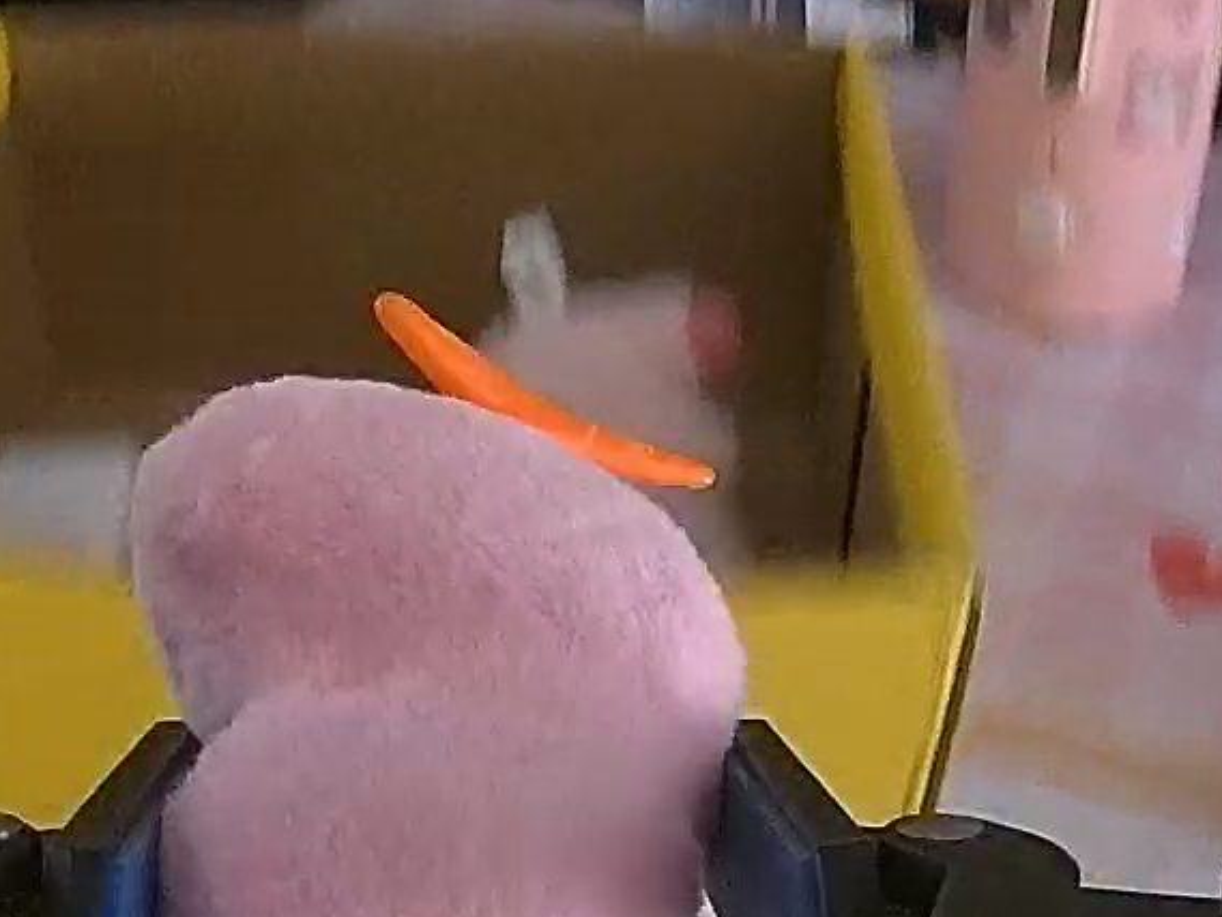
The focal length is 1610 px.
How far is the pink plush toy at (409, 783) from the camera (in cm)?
12.4
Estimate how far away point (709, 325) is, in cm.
35.1
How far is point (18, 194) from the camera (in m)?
0.439
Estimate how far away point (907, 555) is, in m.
0.250
